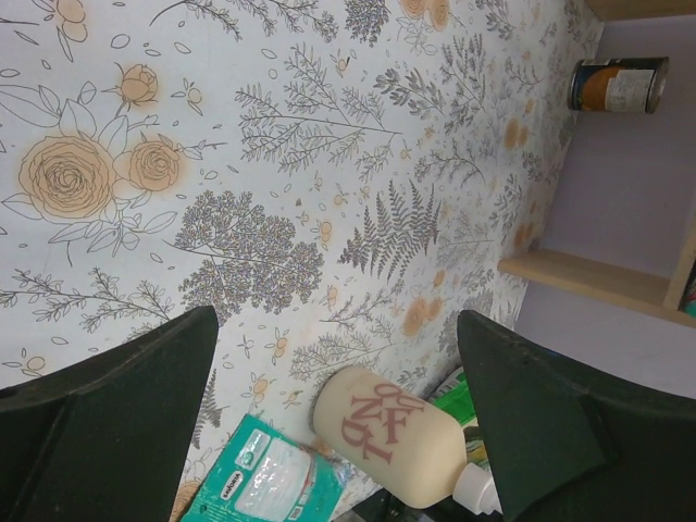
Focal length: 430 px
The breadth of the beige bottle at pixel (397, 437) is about 7 cm.
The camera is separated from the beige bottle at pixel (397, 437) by 33 cm.
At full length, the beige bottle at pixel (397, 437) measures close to 13 cm.
